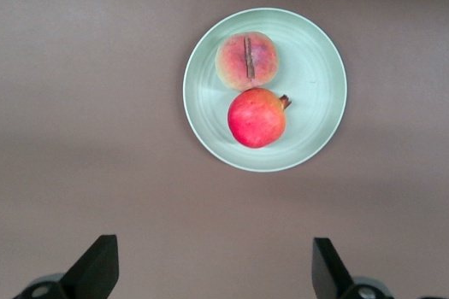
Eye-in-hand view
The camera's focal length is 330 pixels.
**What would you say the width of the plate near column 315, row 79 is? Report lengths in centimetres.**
~22cm

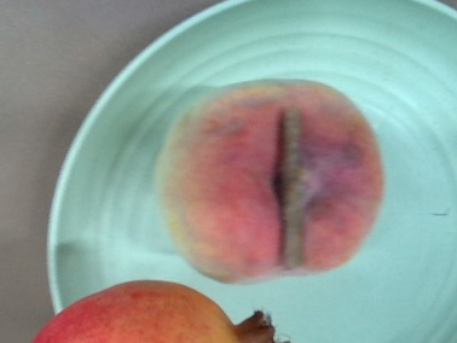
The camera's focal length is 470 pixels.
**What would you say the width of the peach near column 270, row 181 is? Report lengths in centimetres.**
~7cm

